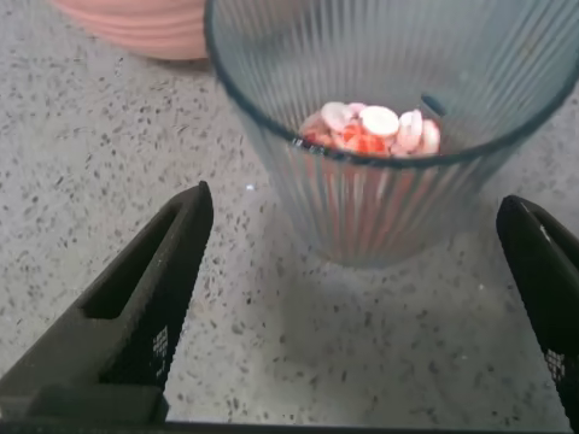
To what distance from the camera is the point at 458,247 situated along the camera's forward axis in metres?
0.167

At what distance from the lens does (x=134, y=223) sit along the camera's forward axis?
19.1 centimetres

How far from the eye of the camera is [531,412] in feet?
0.459

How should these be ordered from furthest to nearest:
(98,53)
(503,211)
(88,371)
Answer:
(98,53)
(503,211)
(88,371)

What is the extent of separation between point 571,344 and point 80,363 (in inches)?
3.93

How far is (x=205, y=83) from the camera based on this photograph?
0.217 meters

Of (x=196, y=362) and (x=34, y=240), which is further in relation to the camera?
(x=34, y=240)

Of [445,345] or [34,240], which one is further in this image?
[34,240]

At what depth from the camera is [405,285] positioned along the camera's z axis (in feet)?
0.538

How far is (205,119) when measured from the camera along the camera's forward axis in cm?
20.8

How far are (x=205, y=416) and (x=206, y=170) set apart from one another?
4.32 inches

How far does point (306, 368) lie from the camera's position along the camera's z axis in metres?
0.157

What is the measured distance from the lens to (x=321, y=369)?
156 millimetres

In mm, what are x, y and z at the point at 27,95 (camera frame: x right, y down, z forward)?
(-144, -67, 228)

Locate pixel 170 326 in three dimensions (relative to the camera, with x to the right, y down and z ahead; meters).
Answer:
(-0.028, 0.026, 0.095)

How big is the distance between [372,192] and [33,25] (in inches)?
10.38

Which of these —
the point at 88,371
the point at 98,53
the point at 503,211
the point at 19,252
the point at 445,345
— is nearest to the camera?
the point at 88,371

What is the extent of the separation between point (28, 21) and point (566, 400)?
0.321 metres

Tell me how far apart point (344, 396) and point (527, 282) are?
85 millimetres

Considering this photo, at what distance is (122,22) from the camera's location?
0.161 metres

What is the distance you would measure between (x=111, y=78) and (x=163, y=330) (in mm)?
183

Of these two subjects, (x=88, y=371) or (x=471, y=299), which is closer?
(x=88, y=371)

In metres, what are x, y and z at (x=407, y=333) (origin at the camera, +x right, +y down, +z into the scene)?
(0.049, 0.048, 0.157)
